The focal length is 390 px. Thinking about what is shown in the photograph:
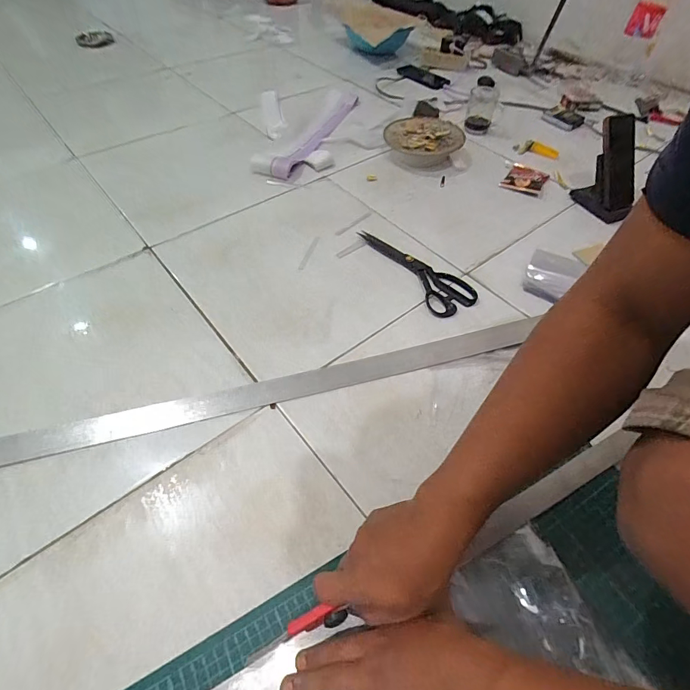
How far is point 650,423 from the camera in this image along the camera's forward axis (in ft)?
0.752

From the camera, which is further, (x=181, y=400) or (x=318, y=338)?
(x=318, y=338)

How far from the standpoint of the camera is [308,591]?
38.0 centimetres

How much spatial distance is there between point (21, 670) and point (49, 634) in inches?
1.12

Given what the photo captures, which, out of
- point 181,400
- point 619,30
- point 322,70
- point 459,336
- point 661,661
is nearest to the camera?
point 661,661

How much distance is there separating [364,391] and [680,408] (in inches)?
13.67

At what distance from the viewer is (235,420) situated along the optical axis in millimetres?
493

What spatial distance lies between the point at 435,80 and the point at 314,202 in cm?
78.0

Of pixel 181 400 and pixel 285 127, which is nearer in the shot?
pixel 181 400

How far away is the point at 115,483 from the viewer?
1.438 ft

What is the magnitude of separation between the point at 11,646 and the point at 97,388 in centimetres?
26.5

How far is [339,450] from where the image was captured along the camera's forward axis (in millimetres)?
473

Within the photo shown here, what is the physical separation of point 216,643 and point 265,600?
0.170 feet

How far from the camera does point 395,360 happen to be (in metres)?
0.554

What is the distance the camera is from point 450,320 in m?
0.605

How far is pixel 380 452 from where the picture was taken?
0.473 meters

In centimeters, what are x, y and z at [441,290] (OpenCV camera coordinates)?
(15.9, -9.0, 63.8)

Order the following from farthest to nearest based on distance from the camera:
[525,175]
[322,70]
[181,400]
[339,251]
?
1. [322,70]
2. [525,175]
3. [339,251]
4. [181,400]

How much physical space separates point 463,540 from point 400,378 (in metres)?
0.260

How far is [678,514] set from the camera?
0.629 feet

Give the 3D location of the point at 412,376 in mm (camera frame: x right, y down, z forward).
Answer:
(94, 45, 541)

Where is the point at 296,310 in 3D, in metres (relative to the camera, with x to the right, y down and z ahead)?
(-0.077, -0.055, 0.612)

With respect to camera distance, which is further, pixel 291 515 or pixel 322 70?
pixel 322 70
